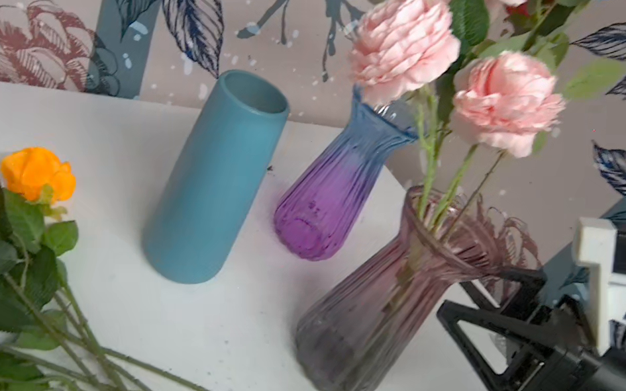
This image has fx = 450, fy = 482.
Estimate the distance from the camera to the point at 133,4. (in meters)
About 0.603 meters
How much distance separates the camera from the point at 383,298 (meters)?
About 0.446 meters
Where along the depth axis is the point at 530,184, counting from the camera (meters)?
About 0.842 meters
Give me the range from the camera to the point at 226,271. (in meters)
About 0.536 meters
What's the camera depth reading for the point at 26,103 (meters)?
About 0.543 meters
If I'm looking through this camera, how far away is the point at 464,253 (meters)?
About 0.452 meters
